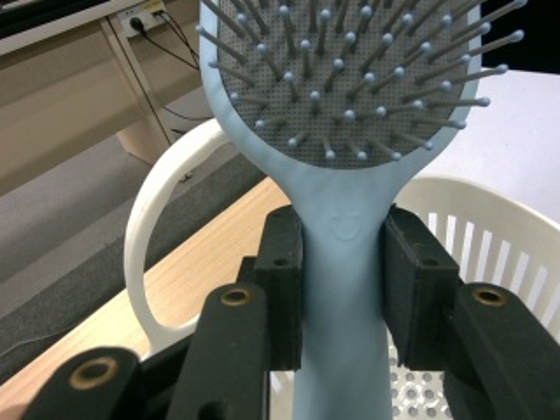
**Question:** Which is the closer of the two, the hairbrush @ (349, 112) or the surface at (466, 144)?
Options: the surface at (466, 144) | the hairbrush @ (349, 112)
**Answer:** the hairbrush @ (349, 112)

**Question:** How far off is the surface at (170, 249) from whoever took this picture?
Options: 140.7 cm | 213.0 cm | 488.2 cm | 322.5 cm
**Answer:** 140.7 cm

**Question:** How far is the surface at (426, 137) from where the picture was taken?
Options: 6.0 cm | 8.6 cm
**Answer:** 8.6 cm

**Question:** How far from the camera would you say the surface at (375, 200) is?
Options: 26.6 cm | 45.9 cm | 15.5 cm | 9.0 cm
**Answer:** 9.0 cm

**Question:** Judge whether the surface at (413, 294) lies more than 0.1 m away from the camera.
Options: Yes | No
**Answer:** No

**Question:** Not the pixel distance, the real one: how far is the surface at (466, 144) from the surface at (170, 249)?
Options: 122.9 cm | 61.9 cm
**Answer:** 122.9 cm

